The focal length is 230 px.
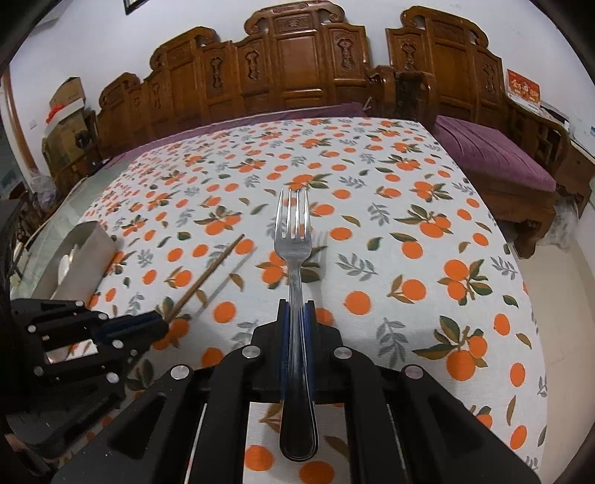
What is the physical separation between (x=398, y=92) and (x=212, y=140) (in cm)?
64.7

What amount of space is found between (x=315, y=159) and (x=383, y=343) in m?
0.286

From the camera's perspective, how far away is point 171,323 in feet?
0.584

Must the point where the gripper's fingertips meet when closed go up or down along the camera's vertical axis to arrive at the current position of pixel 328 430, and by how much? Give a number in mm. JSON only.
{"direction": "down", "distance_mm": 76}

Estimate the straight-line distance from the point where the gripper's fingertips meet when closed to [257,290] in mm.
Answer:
71

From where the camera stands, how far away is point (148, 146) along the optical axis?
113.2cm

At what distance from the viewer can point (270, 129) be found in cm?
47.3

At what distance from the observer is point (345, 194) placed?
0.868 feet

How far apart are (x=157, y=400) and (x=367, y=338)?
0.138 m

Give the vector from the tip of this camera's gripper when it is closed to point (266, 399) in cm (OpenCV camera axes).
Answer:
(-1.1, 1.4, -6.3)

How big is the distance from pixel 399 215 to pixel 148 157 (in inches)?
27.42

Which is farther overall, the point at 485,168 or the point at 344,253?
the point at 485,168

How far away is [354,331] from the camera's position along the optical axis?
15.6cm

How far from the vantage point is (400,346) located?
14.1 centimetres

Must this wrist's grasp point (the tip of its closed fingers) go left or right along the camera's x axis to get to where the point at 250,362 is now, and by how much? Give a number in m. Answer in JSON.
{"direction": "left", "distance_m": 0.017}

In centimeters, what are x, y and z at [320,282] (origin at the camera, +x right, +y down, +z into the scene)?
(2.0, 2.6, 18.8)

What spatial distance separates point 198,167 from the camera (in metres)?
0.393

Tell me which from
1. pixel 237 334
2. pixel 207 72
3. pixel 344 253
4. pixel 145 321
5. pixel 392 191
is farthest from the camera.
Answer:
pixel 207 72

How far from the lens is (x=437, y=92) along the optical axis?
414 mm

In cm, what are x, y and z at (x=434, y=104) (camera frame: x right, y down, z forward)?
(37.3, -39.6, 43.8)

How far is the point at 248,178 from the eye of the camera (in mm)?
324

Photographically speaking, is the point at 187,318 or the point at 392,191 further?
the point at 392,191

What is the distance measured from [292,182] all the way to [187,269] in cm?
17.3

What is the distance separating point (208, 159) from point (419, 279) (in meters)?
0.421

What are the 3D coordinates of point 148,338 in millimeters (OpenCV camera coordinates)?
(-102, 60, 126)

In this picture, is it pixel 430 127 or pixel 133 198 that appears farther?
pixel 430 127

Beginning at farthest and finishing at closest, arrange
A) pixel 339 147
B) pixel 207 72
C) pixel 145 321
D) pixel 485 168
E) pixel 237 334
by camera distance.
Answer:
pixel 207 72 > pixel 485 168 > pixel 339 147 > pixel 237 334 > pixel 145 321
